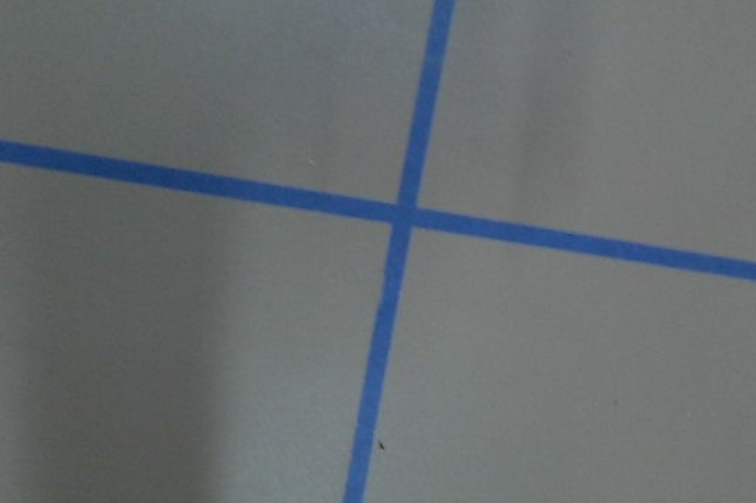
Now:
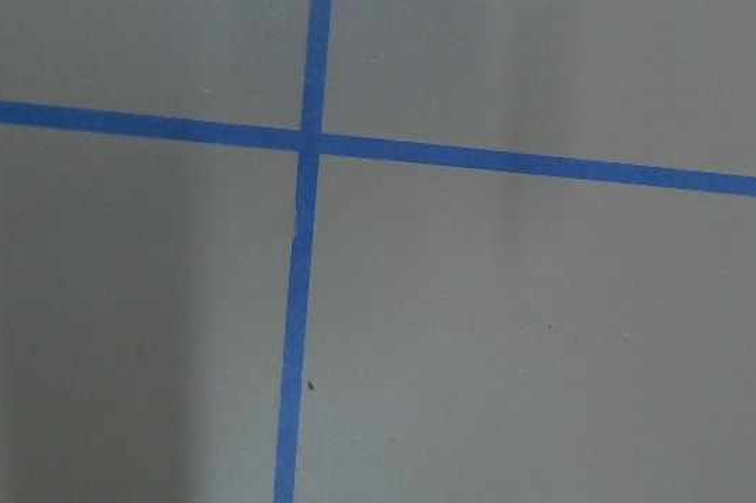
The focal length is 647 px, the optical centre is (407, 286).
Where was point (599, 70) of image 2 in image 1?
[680, 169]
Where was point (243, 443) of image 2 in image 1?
[312, 495]
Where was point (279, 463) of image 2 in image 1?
out of view
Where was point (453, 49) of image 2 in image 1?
[546, 139]
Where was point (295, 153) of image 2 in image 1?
[389, 224]
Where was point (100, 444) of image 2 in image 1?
[177, 486]
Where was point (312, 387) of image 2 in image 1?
[382, 447]
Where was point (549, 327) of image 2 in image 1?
[611, 407]
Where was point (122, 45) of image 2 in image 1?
[239, 111]
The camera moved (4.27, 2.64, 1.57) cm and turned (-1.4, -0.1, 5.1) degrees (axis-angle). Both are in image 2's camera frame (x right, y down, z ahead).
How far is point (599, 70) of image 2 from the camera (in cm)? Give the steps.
In image 1: (680, 169)
Lens distortion: small
Without the rotation = (680, 169) rotated by (1.4, 0.1, -5.1) degrees = (670, 128)
Parallax in x = 670 - 599 = 71 px
Pixels from centre = 670 - 407 = 263 px
Depth = (focal length * move right - pixels from centre * move ahead) / parallax = (647 * 4.27 - 263 * 1.57) / 71 = (2762.69 - 412.91) / 71 = 2349.78 / 71 = 33.1 cm
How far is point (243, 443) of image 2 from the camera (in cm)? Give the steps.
In image 1: (312, 495)
Lens distortion: small
Without the rotation = (312, 495) rotated by (1.4, 0.1, -5.1) degrees = (332, 485)
Parallax in x = 332 - 243 = 89 px
Pixels from centre = 332 - 407 = -75 px
Depth = (focal length * move right - pixels from centre * move ahead) / parallax = (647 * 4.27 - (-75) * 1.57) / 89 = (2762.69 - (-117.75)) / 89 = 2880.44 / 89 = 32.4 cm
